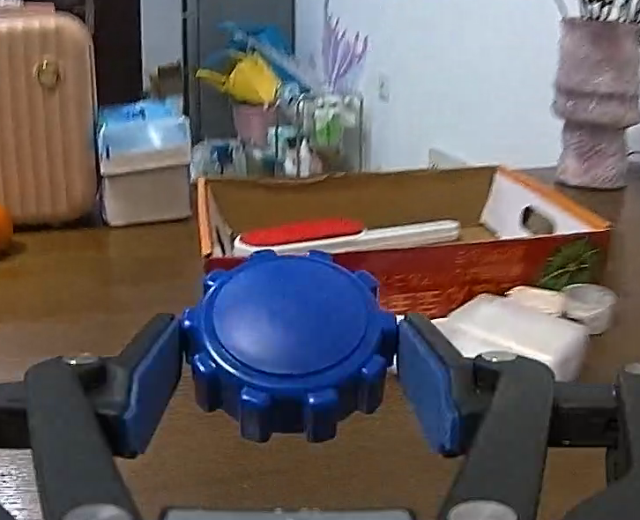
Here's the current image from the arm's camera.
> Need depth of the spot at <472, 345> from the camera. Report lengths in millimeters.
426 mm.
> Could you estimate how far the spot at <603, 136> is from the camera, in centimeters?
86.4 cm.
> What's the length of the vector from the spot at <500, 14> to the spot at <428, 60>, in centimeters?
41.7 cm.
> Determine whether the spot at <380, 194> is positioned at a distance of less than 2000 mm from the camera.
Yes.
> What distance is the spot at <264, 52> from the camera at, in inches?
111.4 in.
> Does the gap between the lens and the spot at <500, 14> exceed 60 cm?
Yes.
